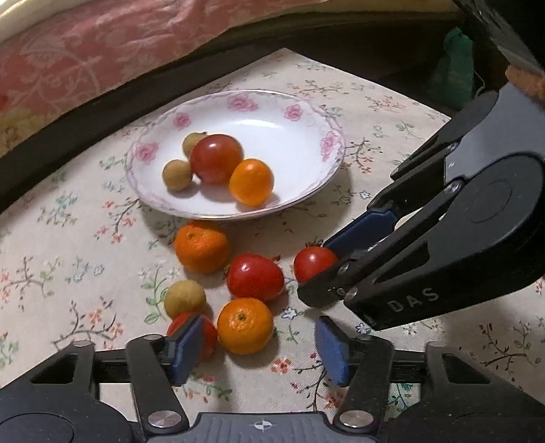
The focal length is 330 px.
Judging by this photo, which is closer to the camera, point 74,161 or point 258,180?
point 258,180

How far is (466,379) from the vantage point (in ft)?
0.227

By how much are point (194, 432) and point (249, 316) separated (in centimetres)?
11.9

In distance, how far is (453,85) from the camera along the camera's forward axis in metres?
0.934

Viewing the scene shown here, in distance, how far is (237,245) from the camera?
232mm

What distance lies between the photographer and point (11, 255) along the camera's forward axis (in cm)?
22.6

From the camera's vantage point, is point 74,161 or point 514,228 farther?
point 74,161

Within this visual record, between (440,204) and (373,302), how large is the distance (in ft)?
0.146

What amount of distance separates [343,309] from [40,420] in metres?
0.179

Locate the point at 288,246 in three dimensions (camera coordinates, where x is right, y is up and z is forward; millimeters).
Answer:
(12, -18, 230)

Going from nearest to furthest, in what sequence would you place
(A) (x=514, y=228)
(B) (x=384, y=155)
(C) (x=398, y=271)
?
(A) (x=514, y=228), (C) (x=398, y=271), (B) (x=384, y=155)

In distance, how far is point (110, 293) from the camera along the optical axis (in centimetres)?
20.4

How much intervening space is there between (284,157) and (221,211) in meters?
0.082

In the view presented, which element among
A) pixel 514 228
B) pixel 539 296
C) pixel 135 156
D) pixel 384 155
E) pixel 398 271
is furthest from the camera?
pixel 384 155

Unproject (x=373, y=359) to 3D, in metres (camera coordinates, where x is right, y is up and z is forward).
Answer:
(0.032, -0.043, 0.091)

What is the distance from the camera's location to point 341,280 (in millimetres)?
150

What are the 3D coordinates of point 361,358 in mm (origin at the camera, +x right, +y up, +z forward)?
(30, -44, 97)

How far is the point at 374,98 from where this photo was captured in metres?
0.376

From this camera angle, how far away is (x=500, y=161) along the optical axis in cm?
8.9

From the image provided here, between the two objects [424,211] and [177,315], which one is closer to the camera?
[424,211]

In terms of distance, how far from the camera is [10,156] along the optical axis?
0.256 m

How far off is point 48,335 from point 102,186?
154 mm

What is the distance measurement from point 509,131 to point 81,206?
1.034 feet
